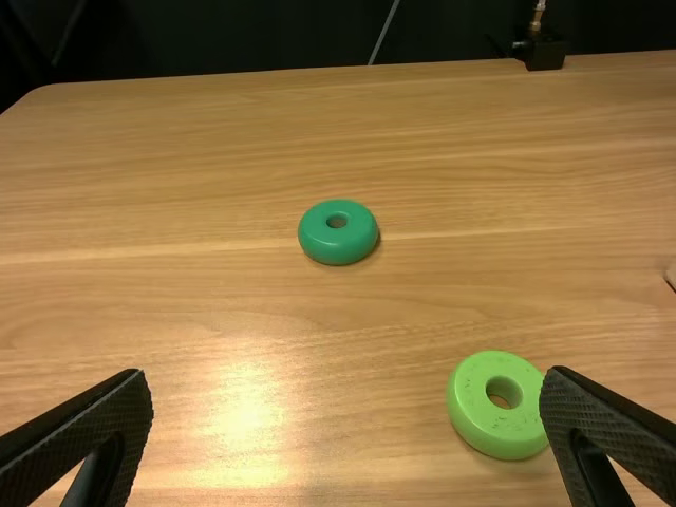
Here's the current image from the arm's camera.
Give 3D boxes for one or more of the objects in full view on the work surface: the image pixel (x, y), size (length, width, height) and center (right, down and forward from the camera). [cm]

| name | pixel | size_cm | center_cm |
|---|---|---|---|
| dark green ring | [333, 231] | [5.4, 4.9, 1.9] | [0.0, -1.3, 30.0] |

